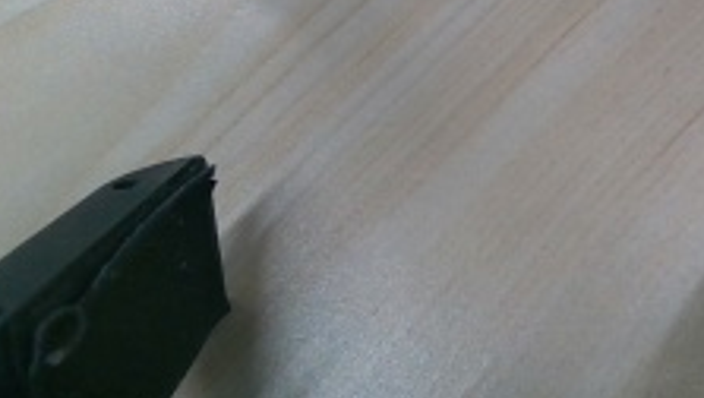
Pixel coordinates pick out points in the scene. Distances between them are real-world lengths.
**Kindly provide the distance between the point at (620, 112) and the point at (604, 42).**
About 1.4 cm.

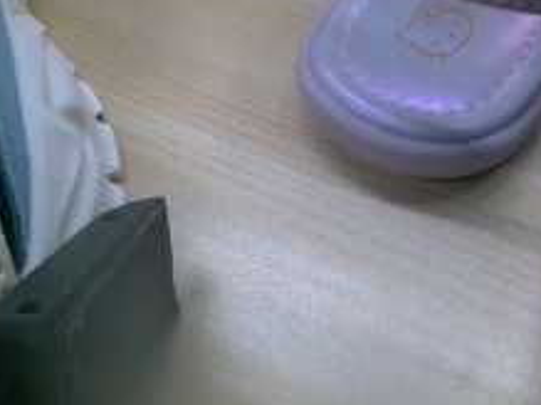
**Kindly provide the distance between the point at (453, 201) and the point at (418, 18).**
About 4.0 cm.

